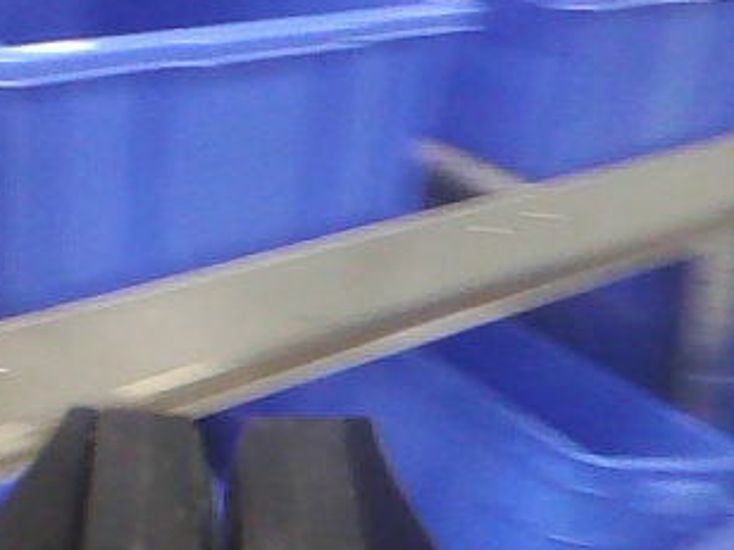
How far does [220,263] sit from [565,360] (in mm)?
631

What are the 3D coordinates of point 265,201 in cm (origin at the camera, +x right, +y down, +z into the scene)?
(-6.4, -4.7, 75.3)

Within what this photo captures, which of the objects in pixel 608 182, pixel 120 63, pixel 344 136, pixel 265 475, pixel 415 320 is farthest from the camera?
pixel 608 182

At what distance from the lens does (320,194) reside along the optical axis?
0.786 meters

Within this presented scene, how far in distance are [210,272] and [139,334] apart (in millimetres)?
62

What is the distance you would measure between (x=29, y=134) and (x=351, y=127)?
0.240 meters

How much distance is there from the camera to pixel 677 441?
1.213 m

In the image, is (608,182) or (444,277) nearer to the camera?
(444,277)

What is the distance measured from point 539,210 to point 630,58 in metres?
0.149

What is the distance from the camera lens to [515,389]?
1260 millimetres

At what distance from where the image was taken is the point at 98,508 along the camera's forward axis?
0.102 m

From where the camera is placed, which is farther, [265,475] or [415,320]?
[415,320]

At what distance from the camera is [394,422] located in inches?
43.86

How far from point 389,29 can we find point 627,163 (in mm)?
300

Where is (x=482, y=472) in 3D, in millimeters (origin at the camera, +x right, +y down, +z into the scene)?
(100, 176, 1089)

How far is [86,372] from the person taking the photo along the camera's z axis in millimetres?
664

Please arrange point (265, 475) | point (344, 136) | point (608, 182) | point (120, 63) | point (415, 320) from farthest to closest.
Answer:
1. point (608, 182)
2. point (415, 320)
3. point (344, 136)
4. point (120, 63)
5. point (265, 475)

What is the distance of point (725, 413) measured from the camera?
1421 millimetres

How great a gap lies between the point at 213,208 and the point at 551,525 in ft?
1.569

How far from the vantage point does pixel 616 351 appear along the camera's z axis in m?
1.378

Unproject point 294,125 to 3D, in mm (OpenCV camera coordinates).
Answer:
(-45, -95, 739)

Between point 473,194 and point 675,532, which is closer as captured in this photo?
point 473,194

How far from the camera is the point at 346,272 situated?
30.80 inches
